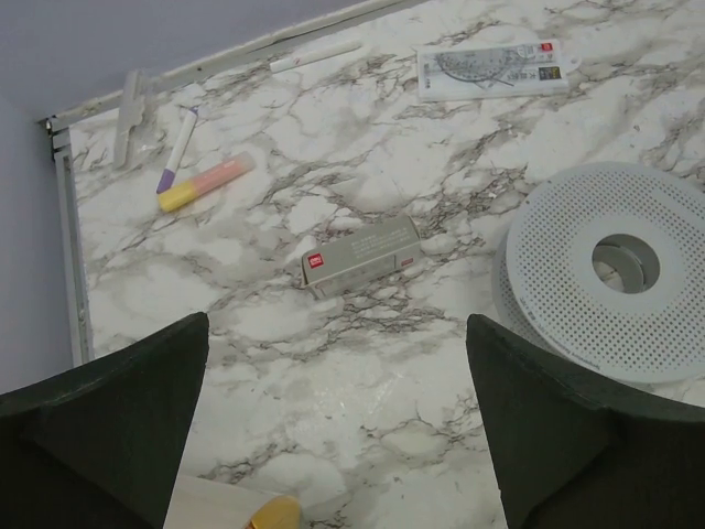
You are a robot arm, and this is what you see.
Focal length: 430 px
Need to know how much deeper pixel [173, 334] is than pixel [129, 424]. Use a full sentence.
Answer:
Depth-wise, pixel [173, 334] exceeds pixel [129, 424] by 2.5 cm.
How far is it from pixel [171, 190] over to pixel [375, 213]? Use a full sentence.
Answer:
Going straight from pixel [171, 190] to pixel [375, 213] covers 23.7 cm.
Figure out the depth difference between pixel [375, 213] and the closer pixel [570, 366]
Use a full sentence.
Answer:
In this image, pixel [375, 213] is behind pixel [570, 366] by roughly 38.3 cm.
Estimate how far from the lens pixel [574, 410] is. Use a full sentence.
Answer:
From where the picture was taken, pixel [574, 410] is about 7.6 cm away.
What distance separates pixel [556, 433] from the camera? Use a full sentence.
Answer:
From the look of it, pixel [556, 433] is 8.3 cm from the camera.
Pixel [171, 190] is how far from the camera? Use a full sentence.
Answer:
Pixel [171, 190] sits 49.6 cm from the camera.
